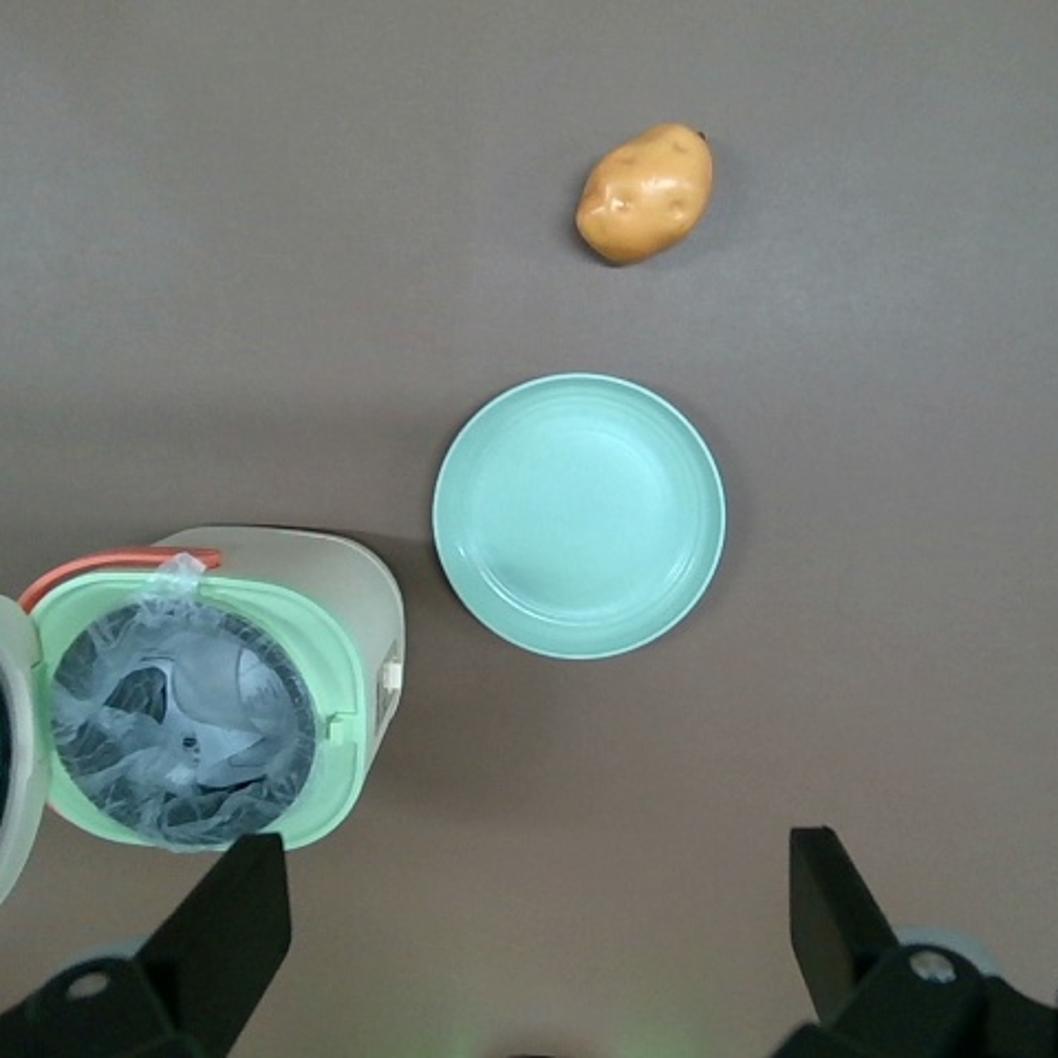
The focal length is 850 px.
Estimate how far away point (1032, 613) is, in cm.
62.8
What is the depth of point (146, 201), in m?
0.557
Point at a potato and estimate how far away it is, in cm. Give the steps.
Position in the image: (646, 192)
Endpoints: (580, 233), (710, 158)
Apparent span = sqrt((710 - 580)^2 + (233 - 158)^2) = 150 px
Actual span: about 9.1 cm
Distance from the camera = focal length * actual span / apparent span = 850 * 9.1 / 150 = 51.6 cm
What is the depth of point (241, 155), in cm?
55.2
